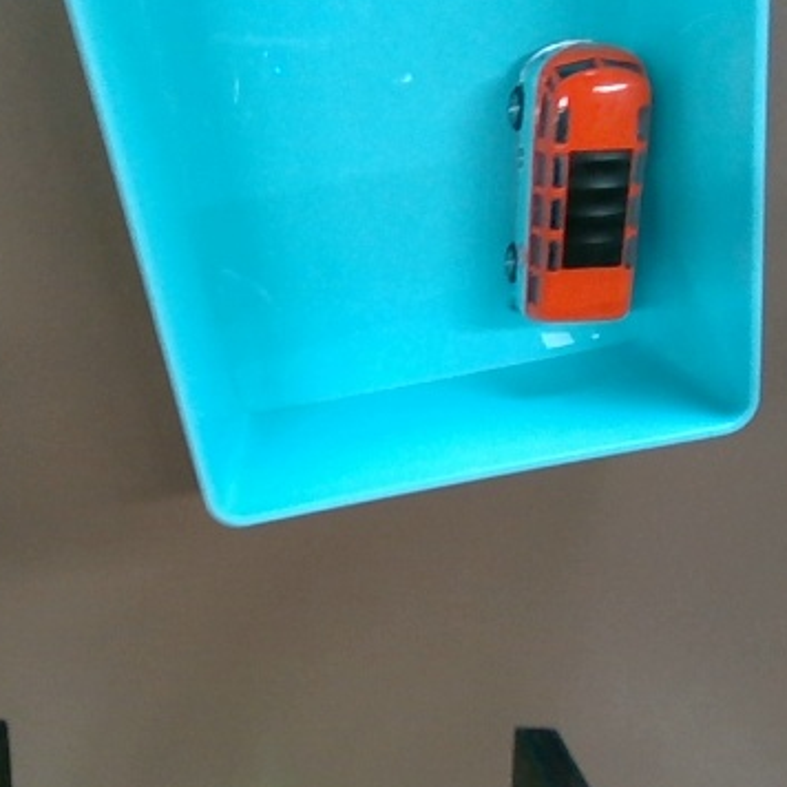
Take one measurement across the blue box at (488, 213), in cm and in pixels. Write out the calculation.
Real span ~ 24.8 cm
Opposite edges: (127, 213), (763, 213)
Span in pixels = 763 - 127 = 636 px
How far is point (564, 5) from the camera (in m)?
0.40
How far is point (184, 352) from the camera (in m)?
0.35
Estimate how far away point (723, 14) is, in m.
0.33
